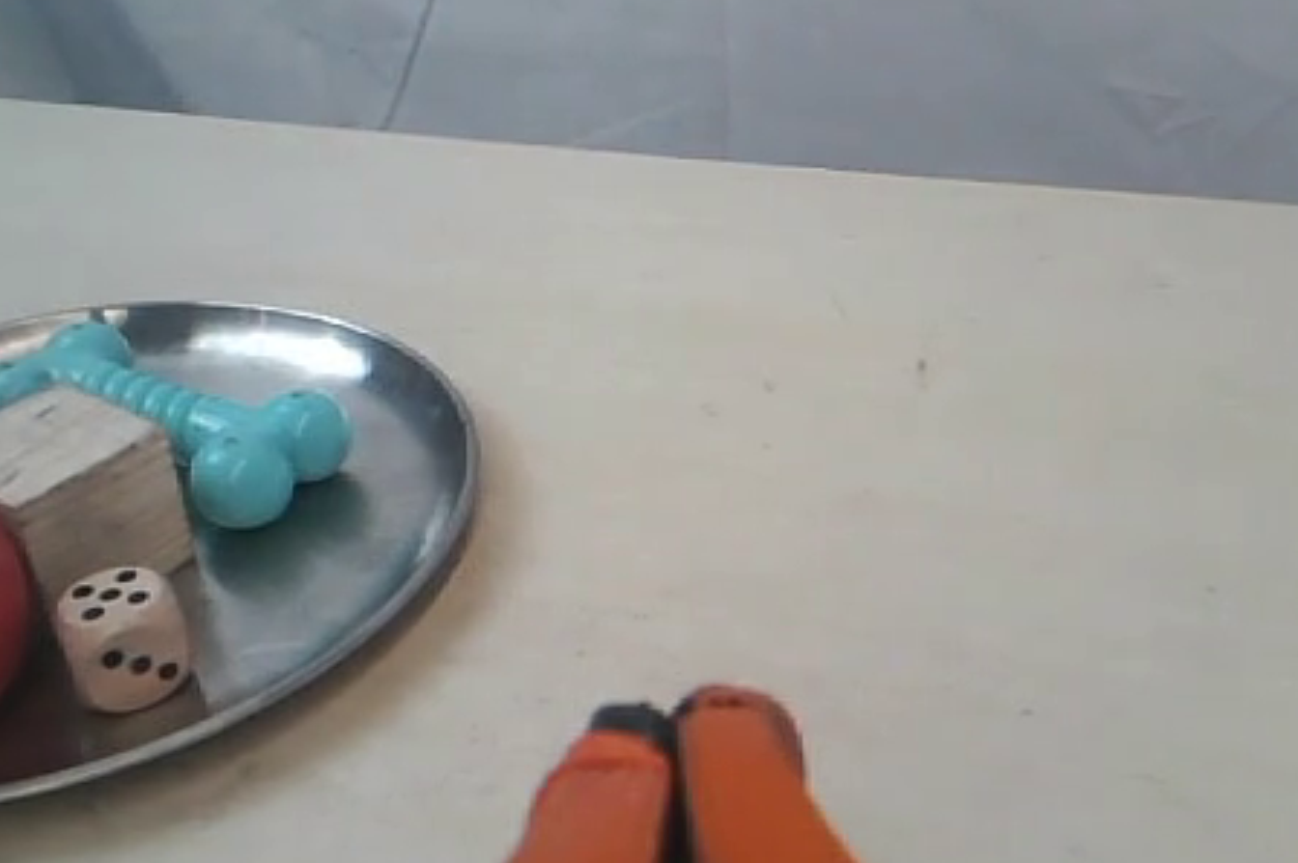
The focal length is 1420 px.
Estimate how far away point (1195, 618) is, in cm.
40.4
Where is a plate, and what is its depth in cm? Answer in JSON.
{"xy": [291, 595], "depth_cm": 42.8}
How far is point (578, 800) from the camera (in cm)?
9.7
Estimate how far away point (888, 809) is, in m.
0.349
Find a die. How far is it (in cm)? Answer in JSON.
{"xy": [123, 632], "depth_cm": 37.6}
